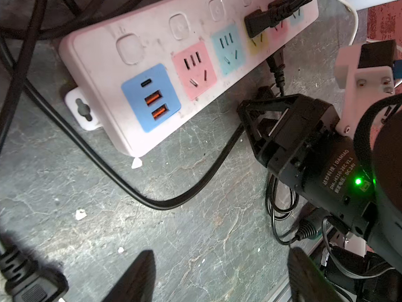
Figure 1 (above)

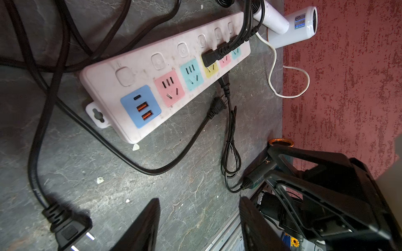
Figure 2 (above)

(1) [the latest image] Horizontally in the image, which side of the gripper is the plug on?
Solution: left
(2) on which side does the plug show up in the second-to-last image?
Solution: left
